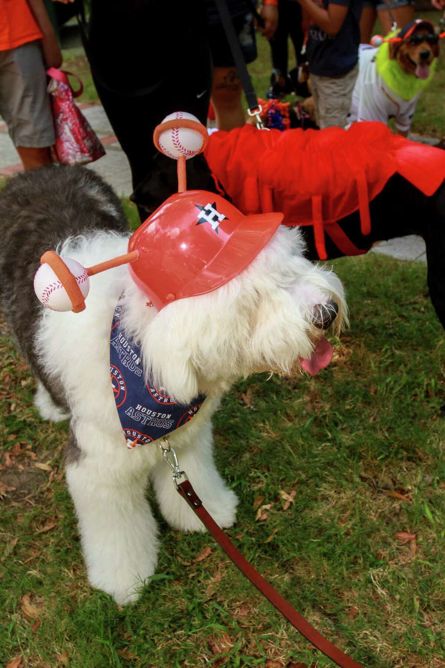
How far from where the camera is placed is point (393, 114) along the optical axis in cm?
464

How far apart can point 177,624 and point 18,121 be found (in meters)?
2.79

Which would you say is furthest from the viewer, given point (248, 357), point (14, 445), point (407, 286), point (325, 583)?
point (407, 286)

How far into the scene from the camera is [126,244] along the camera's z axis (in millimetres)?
1821

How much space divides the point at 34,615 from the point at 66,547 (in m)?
0.28

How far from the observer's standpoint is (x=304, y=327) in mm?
1357

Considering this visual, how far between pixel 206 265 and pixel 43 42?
2.41 meters

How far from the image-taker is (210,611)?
1992 mm

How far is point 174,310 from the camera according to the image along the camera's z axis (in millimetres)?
1356

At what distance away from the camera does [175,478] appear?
169cm

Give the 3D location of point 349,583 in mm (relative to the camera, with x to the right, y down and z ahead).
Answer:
(484, 955, 2043)

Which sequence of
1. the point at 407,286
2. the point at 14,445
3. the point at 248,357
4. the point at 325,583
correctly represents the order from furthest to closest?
the point at 407,286 → the point at 14,445 → the point at 325,583 → the point at 248,357

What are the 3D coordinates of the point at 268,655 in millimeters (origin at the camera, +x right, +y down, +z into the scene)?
(160, 1120, 1863)

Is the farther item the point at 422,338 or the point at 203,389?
the point at 422,338

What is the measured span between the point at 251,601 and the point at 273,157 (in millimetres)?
1815

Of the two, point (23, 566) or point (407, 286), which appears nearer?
point (23, 566)

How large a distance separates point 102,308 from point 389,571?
1479 millimetres

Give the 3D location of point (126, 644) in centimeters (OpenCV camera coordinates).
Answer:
(-34, 111, 192)

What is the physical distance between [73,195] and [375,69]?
11.3 ft

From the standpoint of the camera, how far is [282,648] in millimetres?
1870

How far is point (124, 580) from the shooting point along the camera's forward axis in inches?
80.2

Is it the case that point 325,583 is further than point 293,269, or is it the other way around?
point 325,583

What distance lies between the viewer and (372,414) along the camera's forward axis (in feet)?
8.94
